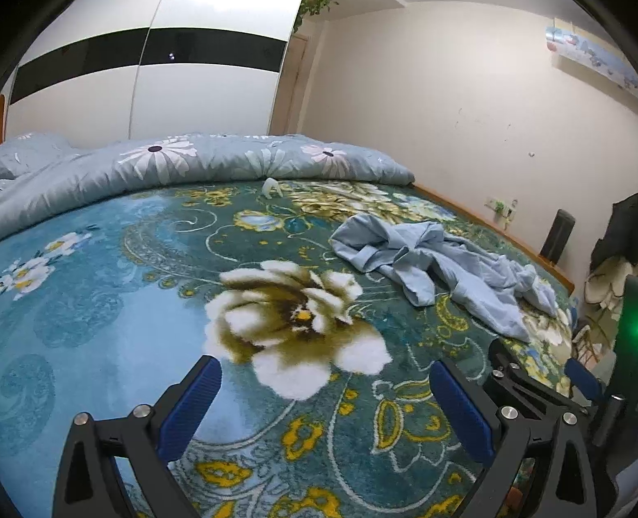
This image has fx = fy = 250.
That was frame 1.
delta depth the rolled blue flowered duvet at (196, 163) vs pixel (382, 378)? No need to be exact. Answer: 29 cm
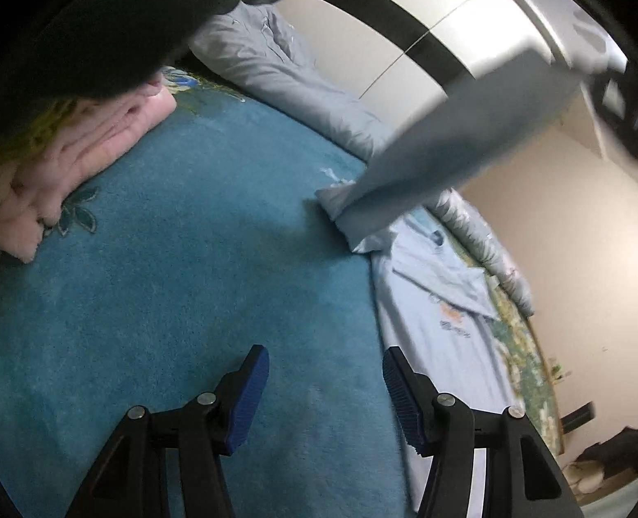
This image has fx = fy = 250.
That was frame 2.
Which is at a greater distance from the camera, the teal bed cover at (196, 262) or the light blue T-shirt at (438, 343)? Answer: the light blue T-shirt
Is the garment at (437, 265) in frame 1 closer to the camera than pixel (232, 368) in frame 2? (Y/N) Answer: N
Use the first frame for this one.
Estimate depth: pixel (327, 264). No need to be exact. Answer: 28 cm
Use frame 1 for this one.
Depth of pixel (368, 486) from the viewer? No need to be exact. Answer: 9 cm
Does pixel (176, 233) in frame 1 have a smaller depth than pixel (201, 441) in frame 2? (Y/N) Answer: N
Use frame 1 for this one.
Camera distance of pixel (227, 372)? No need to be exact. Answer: 14 cm
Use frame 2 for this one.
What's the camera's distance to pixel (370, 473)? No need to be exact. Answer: 11 cm
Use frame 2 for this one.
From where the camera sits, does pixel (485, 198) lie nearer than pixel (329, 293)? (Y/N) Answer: N
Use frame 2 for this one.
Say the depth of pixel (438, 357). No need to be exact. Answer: 22 cm
